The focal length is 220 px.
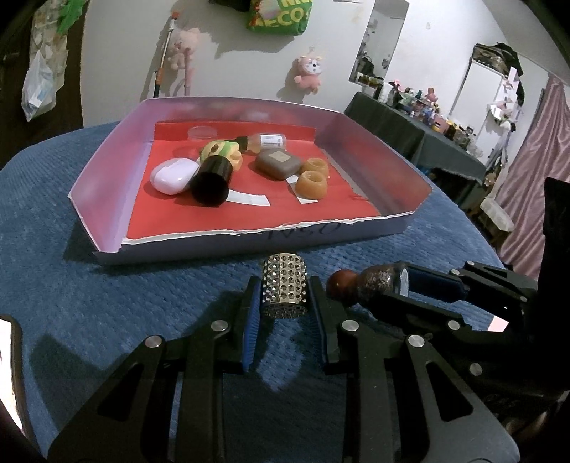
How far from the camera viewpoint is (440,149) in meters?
0.971

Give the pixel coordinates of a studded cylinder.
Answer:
(285, 288)

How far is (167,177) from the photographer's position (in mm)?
184

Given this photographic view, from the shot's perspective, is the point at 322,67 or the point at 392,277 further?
the point at 322,67

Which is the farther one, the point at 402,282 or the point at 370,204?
the point at 370,204

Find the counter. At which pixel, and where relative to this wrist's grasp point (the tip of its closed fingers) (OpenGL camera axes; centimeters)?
(106,302), offset (-12.3, -1.8, 2.0)

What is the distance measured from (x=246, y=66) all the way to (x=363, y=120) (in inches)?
32.37

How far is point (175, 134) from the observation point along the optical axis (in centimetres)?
26.7

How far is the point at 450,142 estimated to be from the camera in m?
1.131

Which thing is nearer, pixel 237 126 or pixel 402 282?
pixel 402 282

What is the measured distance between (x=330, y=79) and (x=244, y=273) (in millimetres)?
1494

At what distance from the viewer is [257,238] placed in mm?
146

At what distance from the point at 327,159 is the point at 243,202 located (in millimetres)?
175

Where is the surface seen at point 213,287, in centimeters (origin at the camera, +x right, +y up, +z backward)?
(-4.8, -4.3, -14.5)

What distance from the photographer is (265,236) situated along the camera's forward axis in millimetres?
145

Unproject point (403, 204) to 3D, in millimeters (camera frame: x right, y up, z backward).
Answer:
(148, 27, -239)

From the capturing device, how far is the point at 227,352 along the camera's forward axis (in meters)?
0.068

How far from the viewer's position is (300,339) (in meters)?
0.133

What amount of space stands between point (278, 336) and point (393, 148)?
4.095ft
